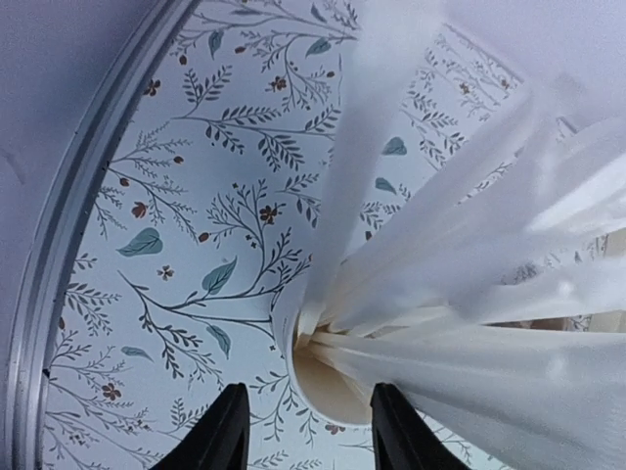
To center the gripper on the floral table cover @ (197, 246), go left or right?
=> Left.
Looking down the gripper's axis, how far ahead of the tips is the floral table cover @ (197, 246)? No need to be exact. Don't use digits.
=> One hundred forty-one millimetres.
